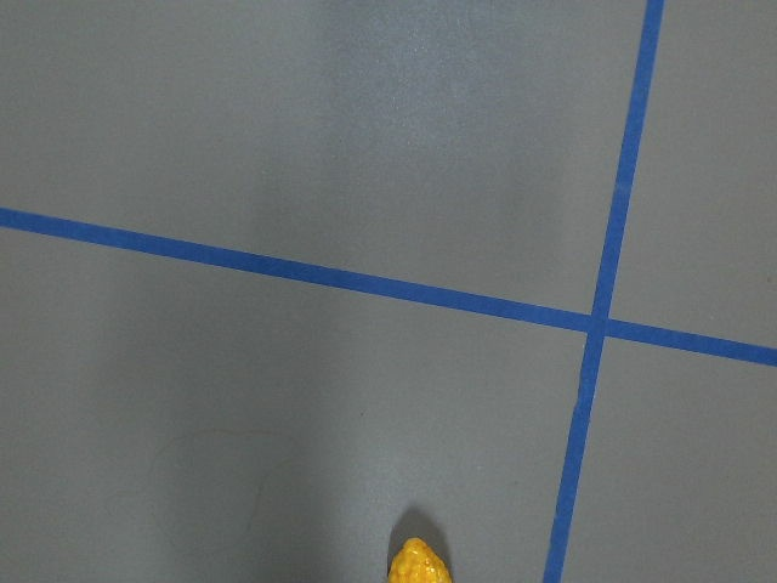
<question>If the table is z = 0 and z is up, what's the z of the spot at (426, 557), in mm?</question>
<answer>About 25 millimetres.</answer>
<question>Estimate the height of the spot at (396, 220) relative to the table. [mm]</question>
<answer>About 0 millimetres.</answer>
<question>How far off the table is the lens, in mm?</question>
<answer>About 309 millimetres.</answer>
